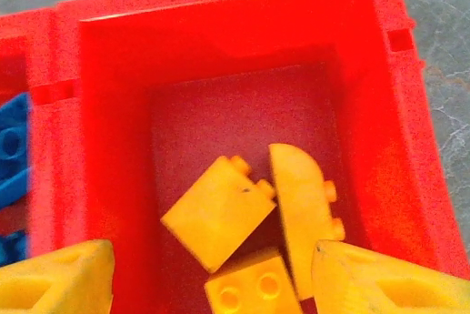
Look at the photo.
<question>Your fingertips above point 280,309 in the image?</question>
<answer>yes</answer>
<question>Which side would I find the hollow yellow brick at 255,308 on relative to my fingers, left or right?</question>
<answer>right</answer>
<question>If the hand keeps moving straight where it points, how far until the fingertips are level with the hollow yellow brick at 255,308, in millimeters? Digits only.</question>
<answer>21</answer>
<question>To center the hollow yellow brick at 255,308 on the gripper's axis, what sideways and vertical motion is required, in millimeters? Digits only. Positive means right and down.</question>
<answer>[16, 49]</answer>
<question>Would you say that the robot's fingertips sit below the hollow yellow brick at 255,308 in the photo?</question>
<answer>no</answer>
